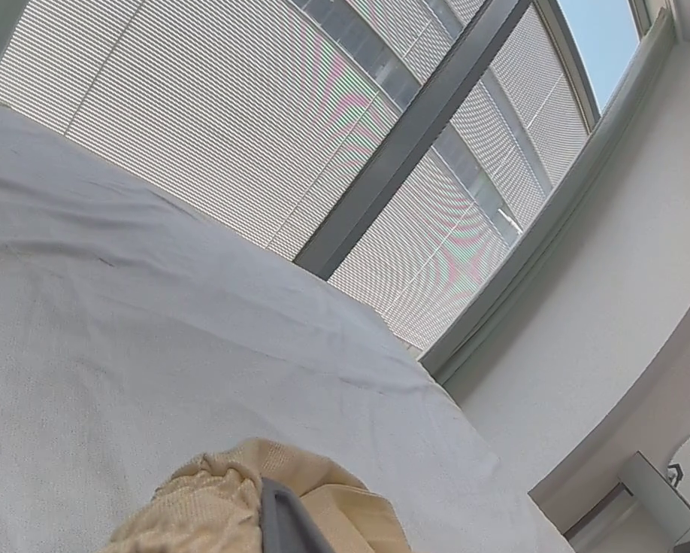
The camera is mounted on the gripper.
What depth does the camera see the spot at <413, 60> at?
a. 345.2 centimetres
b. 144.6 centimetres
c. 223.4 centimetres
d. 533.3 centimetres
b
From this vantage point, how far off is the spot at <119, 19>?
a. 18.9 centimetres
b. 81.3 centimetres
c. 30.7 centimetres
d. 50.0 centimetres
b
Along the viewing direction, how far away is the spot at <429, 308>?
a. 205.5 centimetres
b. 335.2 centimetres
a
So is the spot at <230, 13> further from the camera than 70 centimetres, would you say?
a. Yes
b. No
a
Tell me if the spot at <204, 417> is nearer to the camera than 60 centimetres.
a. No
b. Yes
b
